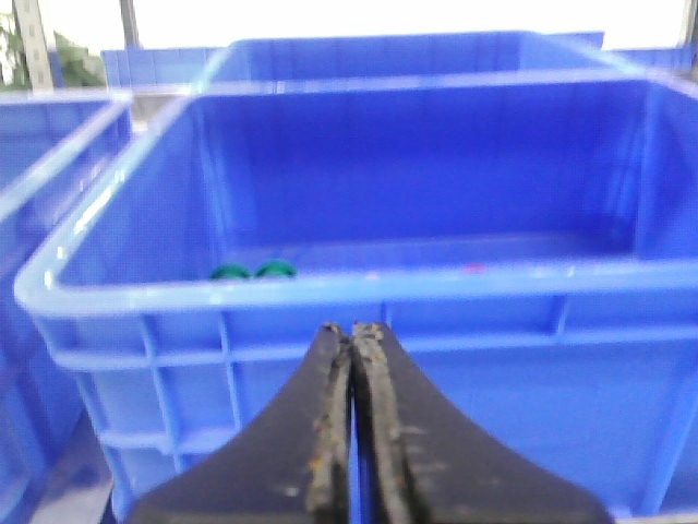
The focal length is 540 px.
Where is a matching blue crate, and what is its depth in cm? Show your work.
Position in the image: (132, 66)
Edge pixels: (159, 49), (159, 83)
Size in pixels = 83 - 49 = 34 px
True size ~ 8.2 cm
Depth = focal length * true size / size in pixels = 540 * 8.2 / 34 = 130.2 cm
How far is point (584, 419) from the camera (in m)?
0.246
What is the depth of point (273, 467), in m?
0.062
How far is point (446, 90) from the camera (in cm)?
47.4
